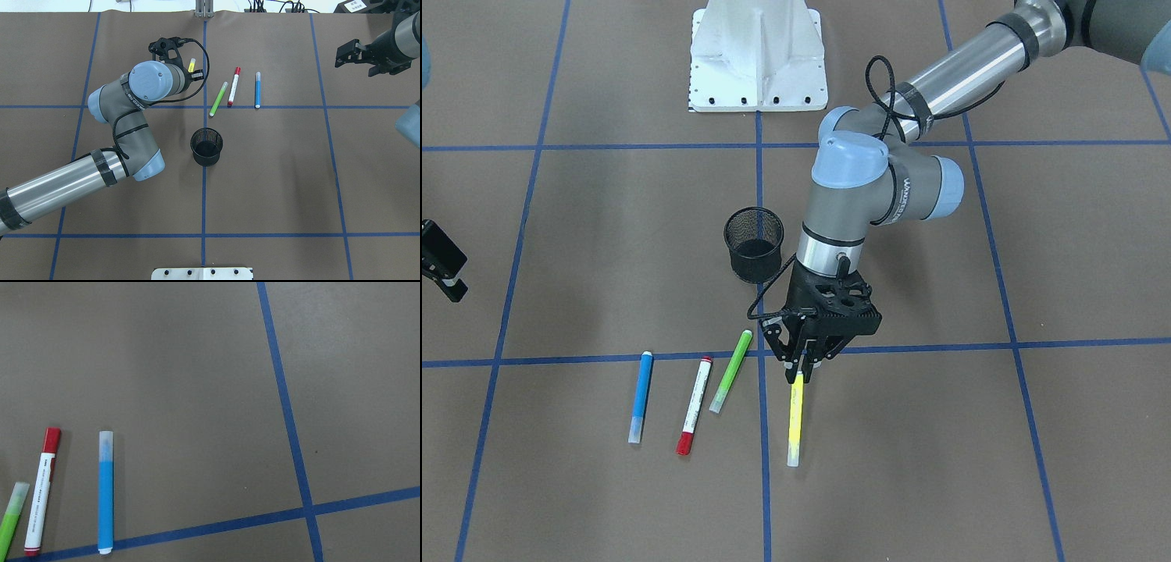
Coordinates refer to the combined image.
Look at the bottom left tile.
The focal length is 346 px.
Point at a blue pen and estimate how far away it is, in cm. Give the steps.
Pixel: (105, 492)
Edges: (105, 431), (105, 555)
Size in the image = 555 - 431 = 124 px
Physical size: about 13.5 cm
Distance = focal length * physical size / size in the image = 346 * 13.5 / 124 = 37.7 cm
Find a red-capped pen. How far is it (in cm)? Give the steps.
Pixel: (40, 500)
Edges: (30, 555), (53, 427)
Size in the image = sqrt((53 - 30)^2 + (555 - 427)^2) = 130 px
Physical size: about 14.4 cm
Distance = focal length * physical size / size in the image = 346 * 14.4 / 130 = 38.3 cm
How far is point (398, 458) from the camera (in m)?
0.355
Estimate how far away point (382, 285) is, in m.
0.405
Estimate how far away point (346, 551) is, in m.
0.342
